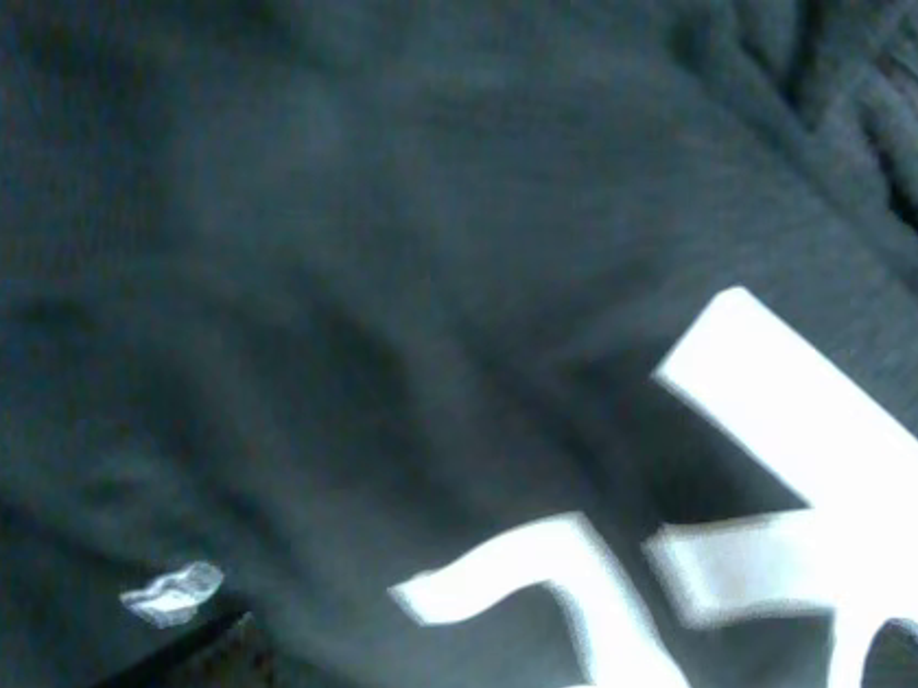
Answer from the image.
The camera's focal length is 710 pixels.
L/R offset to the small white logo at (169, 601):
Left: 0.08 m.
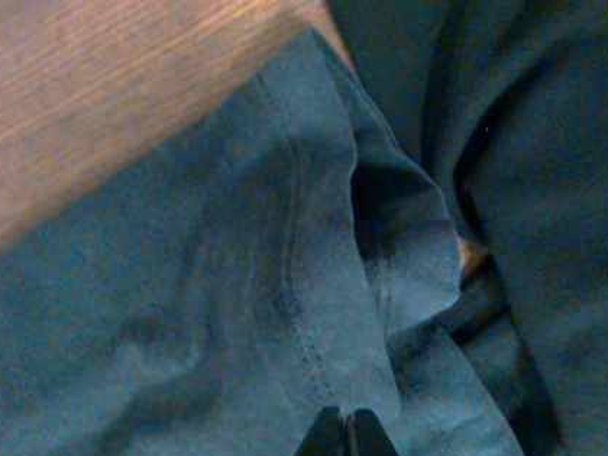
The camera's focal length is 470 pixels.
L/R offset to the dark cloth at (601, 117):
Right: 0.08 m.
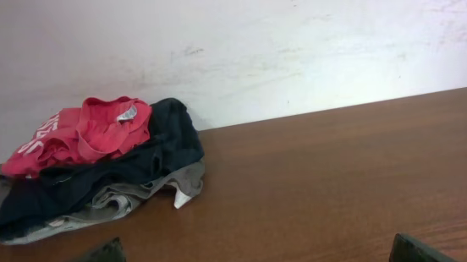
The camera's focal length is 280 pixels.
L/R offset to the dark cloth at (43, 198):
Left: 0.29 m.
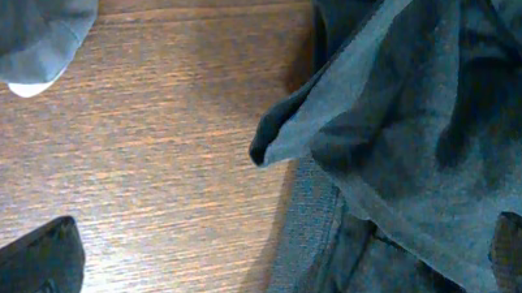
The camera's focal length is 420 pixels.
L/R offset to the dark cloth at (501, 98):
Right: 0.08 m.
